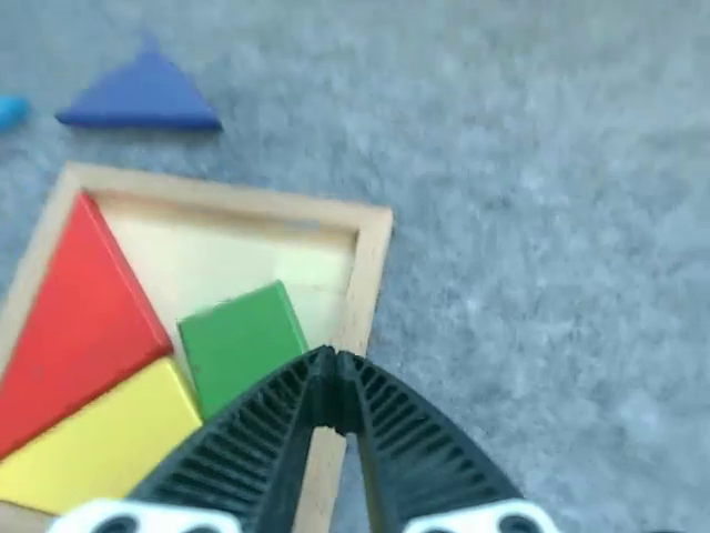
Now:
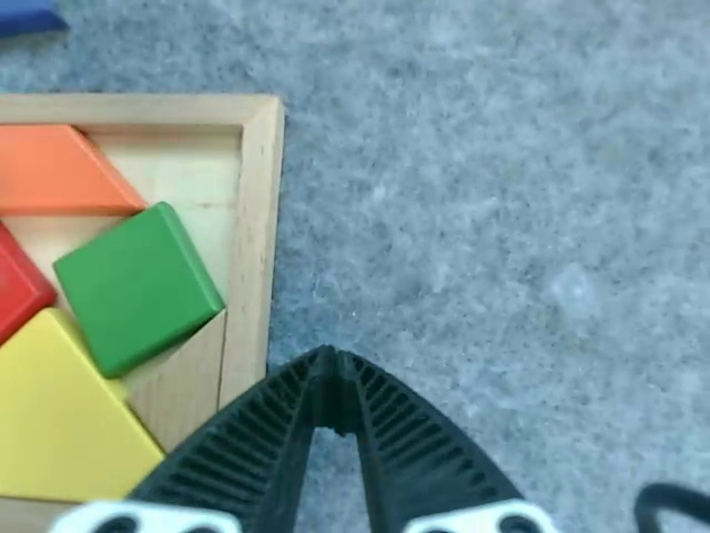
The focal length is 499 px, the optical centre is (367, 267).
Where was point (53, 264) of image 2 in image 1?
[178, 322]
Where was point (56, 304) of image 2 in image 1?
[174, 356]
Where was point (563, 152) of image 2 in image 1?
[632, 293]
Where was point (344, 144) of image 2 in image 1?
[441, 258]
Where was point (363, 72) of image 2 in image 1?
[462, 203]
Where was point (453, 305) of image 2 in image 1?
[526, 412]
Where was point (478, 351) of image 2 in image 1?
[547, 459]
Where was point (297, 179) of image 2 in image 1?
[396, 280]
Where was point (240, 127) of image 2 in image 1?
[356, 228]
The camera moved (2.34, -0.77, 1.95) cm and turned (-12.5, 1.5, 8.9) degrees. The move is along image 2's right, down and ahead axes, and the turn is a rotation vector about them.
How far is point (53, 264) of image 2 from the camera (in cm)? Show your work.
Match in image 1: (178, 322)
Lens distortion: small
Corrected for the turn = (178, 322) rotated by (12.5, -1.5, -8.9) degrees = (167, 243)
Parallax in x = 167 - 53 = 114 px
Pixels from centre = 167 - 367 = -200 px
Depth = (focal length × move right - pixels from centre × move ahead) / parallax = (499 × 2.34 - (-200) × 1.95) / 114 = (1167.66 - (-390)) / 114 = 1557.66 / 114 = 13.7 cm
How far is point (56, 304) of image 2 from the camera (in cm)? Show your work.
Match in image 1: (174, 356)
Lens distortion: small
Corrected for the turn = (174, 356) rotated by (12.5, -1.5, -8.9) degrees = (171, 276)
Parallax in x = 171 - 56 = 115 px
Pixels from centre = 171 - 367 = -196 px
Depth = (focal length × move right - pixels from centre × move ahead) / parallax = (499 × 2.34 - (-196) × 1.95) / 115 = (1167.66 - (-382.2)) / 115 = 1549.86 / 115 = 13.5 cm
